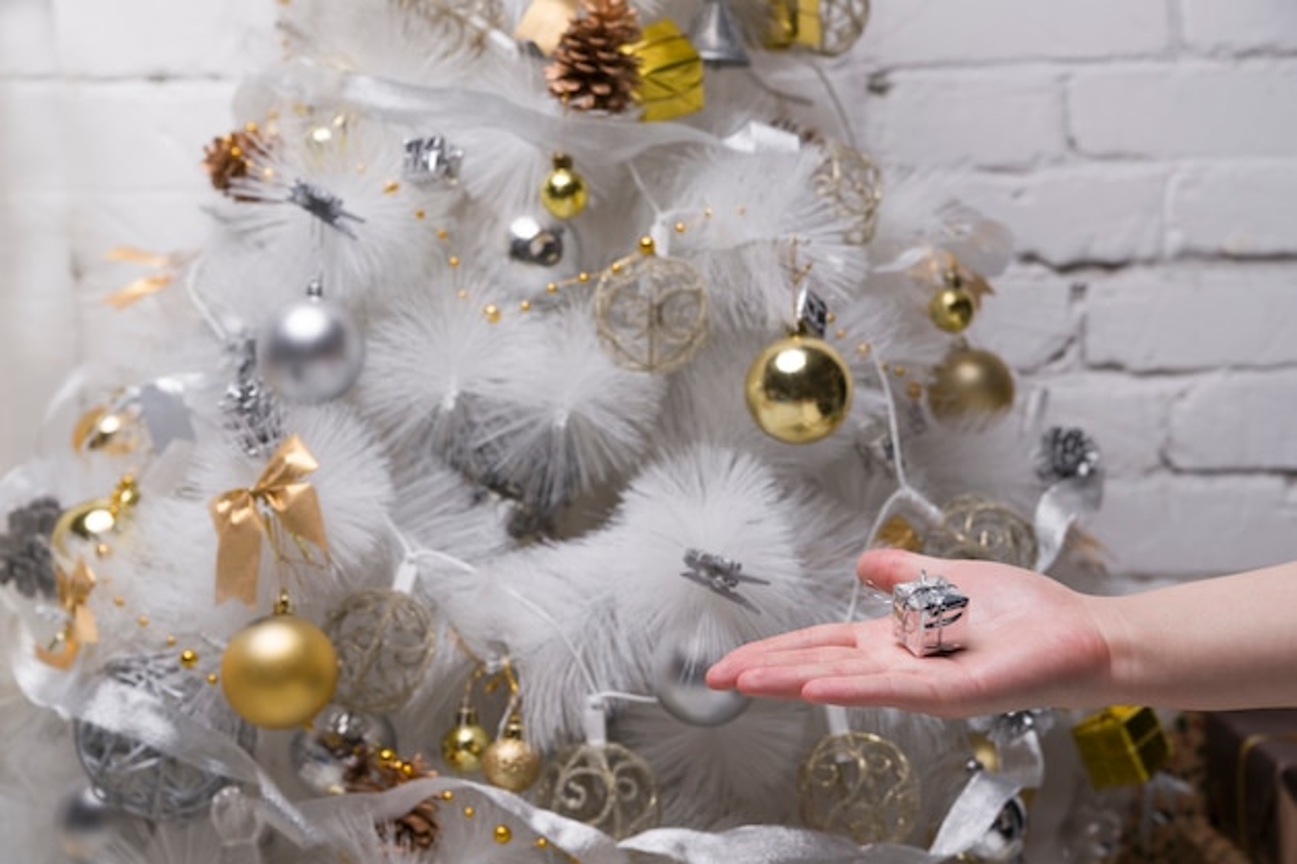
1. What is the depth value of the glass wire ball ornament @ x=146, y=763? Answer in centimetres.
121.8 cm
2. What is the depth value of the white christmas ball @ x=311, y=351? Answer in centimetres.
123.5 cm
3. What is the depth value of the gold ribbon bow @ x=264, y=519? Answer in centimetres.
119.8 cm
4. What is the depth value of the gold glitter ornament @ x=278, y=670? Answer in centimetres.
117.7 cm
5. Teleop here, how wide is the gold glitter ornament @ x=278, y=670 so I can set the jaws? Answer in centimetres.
5.8 cm
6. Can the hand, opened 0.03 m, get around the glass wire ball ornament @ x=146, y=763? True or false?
false
